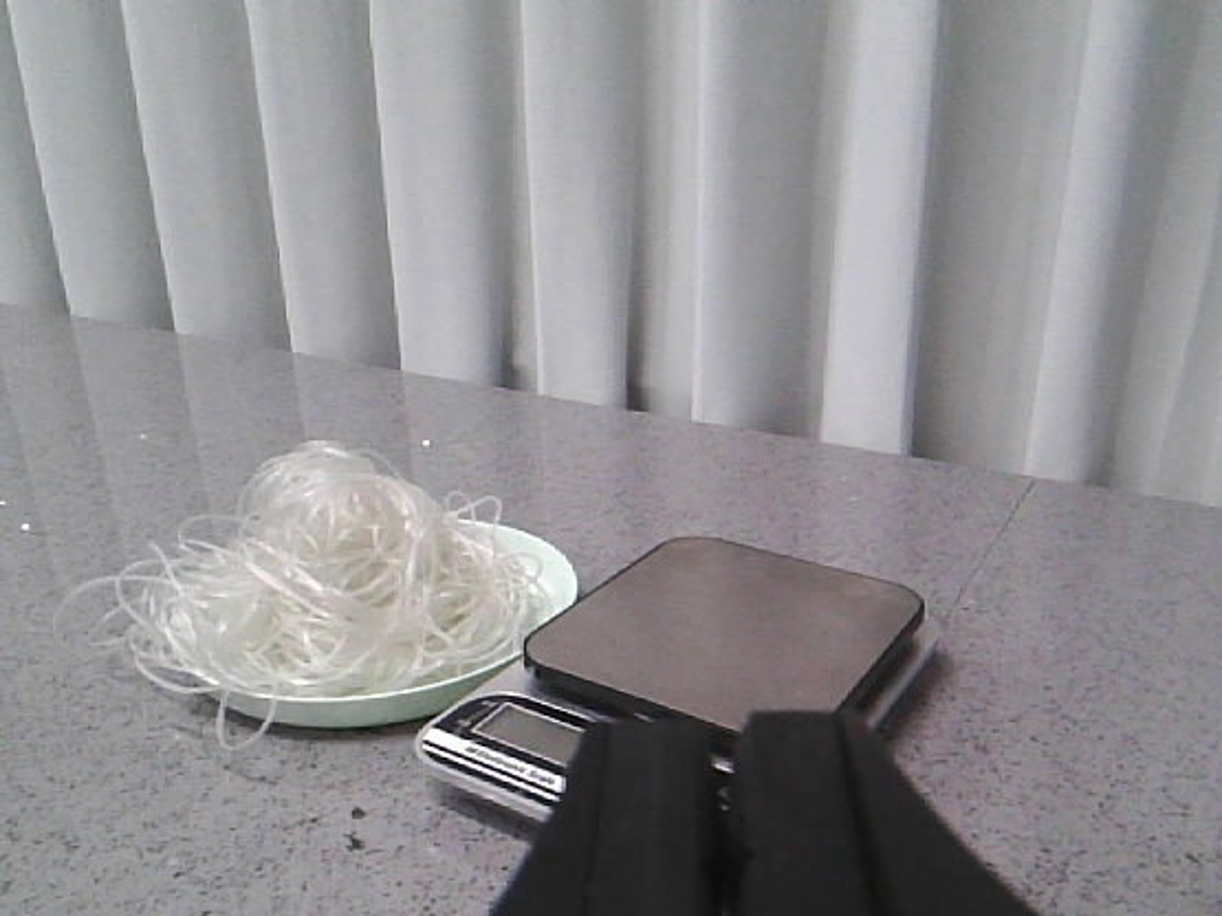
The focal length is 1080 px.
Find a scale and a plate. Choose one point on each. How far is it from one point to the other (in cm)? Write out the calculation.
Scale: pixel (716, 633), depth ~ 46.5 cm
Plate: pixel (368, 710), depth ~ 44.4 cm
Difference in the image plane ~ 14.5 cm
Depth difference = 46.5 - 44.4 = 2.1 cm
Distance = sqrt(difference in the image plane**2 + depth difference**2) = sqrt(14.5**2 + 2.1**2) = 14.7 cm
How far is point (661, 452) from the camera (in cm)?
77.4
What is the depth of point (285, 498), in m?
0.489
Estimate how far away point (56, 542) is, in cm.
62.0
